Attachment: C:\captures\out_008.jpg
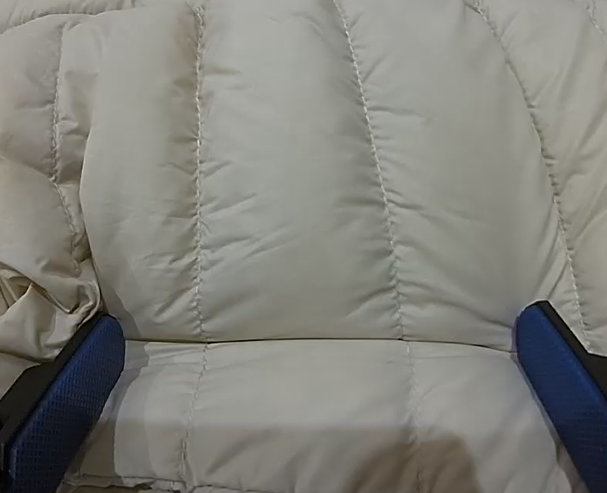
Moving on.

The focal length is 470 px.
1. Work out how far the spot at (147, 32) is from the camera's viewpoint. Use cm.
~11.5cm
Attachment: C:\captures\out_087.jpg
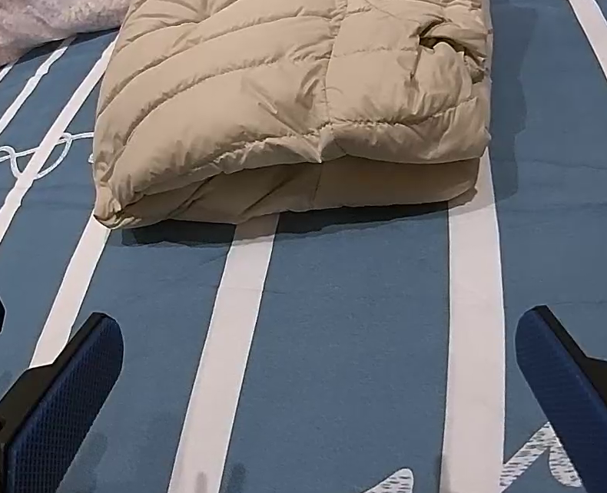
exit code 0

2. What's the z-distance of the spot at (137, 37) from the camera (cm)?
~32.1cm
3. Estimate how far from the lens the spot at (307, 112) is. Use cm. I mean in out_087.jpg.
~24.0cm
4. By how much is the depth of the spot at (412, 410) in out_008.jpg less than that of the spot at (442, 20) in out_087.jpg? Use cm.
16.0cm
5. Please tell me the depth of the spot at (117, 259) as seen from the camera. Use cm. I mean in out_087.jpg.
~31.5cm
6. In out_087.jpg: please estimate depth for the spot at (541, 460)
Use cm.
~18.1cm
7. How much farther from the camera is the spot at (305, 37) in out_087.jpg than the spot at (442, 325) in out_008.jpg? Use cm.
16.0cm
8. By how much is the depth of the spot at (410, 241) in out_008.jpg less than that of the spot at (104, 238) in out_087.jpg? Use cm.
22.7cm
